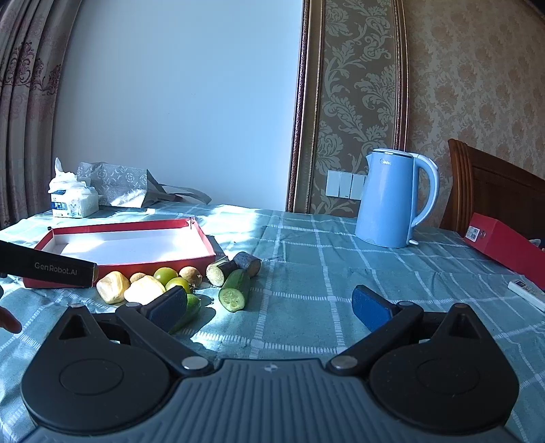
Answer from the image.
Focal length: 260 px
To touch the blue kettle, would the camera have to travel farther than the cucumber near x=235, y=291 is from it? Yes
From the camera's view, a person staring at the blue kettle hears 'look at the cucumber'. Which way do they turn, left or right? Left
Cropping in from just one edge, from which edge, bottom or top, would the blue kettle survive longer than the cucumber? Bottom
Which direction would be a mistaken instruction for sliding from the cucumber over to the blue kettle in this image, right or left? Left
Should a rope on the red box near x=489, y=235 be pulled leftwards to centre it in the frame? Yes
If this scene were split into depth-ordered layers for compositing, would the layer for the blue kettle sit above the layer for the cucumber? No
